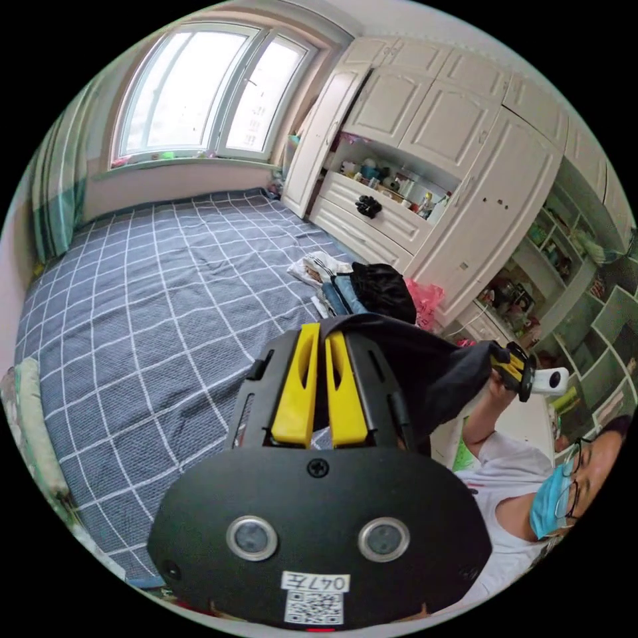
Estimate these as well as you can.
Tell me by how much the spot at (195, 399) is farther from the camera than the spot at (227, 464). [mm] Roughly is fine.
392
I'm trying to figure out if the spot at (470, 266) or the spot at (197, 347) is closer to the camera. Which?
spot at (197, 347)
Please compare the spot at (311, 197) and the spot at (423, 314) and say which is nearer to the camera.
spot at (423, 314)
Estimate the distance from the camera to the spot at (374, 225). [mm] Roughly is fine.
1214
